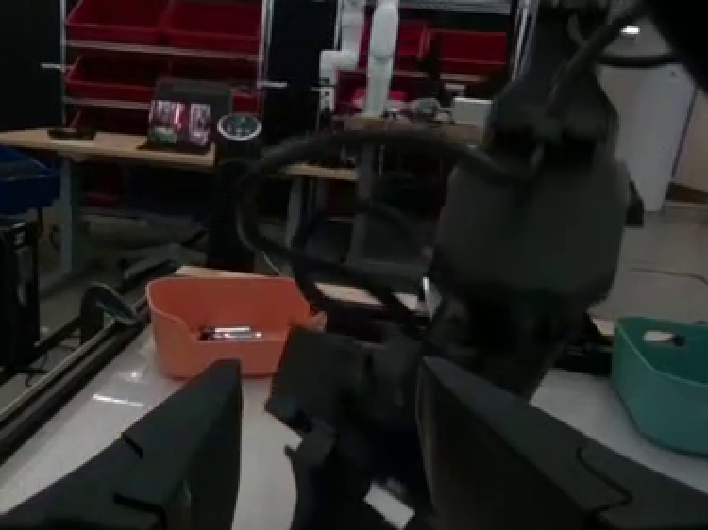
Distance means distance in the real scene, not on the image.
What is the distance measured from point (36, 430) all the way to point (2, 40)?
388.3 cm

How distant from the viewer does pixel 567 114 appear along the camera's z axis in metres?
0.231

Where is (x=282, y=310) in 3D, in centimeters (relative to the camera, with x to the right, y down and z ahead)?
(-7.1, 4.4, 59.1)

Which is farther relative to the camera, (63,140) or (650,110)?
(650,110)

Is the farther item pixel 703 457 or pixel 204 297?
pixel 204 297

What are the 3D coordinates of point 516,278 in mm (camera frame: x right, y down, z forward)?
(56, 5, 224)

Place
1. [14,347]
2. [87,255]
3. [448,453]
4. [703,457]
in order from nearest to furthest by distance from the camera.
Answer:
[448,453], [703,457], [14,347], [87,255]

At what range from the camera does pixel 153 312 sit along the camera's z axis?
0.477m

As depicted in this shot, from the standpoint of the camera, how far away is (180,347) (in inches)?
18.85

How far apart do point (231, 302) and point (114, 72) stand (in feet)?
11.388

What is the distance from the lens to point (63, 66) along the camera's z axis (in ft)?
11.308

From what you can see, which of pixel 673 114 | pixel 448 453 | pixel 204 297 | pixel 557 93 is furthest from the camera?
pixel 673 114

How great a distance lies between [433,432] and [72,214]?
3.416 m

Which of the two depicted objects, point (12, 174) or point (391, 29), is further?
point (12, 174)

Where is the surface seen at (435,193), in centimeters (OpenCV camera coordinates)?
(43.6, -39.7, 350.6)

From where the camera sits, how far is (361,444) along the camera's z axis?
26.4cm

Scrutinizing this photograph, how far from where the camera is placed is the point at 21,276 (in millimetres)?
2176

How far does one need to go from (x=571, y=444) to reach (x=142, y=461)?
1.96 inches

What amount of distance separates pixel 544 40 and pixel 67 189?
10.790ft

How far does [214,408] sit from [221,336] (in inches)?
19.09

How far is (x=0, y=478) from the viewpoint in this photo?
340 mm

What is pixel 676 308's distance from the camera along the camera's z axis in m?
3.355

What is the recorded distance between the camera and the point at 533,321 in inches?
9.48
